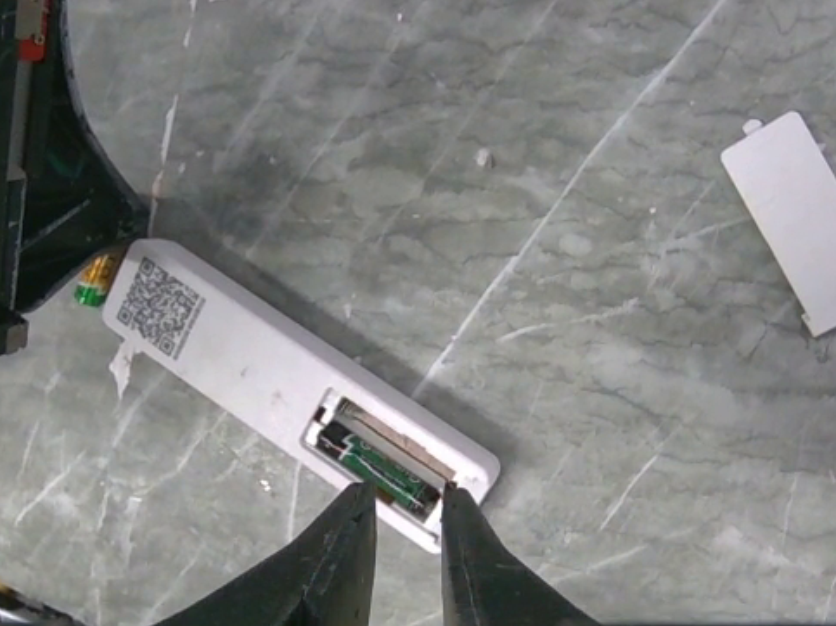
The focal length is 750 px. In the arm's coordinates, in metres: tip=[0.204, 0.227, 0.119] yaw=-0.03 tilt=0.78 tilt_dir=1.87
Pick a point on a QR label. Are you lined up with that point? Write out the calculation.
QR label: pixel (163, 305)
Going straight down, the gripper lands at: (517, 417)
Offset right in the picture ~ -0.119 m
Offset up in the picture ~ 0.038 m
Picture right, in the arm's axes = (cos(yaw), sin(yaw)) = (cos(-0.03), sin(-0.03)) = (1.000, -0.030)
Picture up, in the arm's axes = (-sin(yaw), cos(yaw)) = (0.030, 1.000)
Move = offset right * picture right + offset up * picture up = -0.119 * (1.000, -0.030) + 0.038 * (0.030, 1.000) = (-0.118, 0.042) m
New position = tip + move = (0.204, 0.227) + (-0.118, 0.042) = (0.086, 0.269) m
Distance to move = sqrt((-0.118)**2 + 0.042**2) = 0.125 m
Lined up (within 0.02 m)? 0.125 >= 0.02, so no
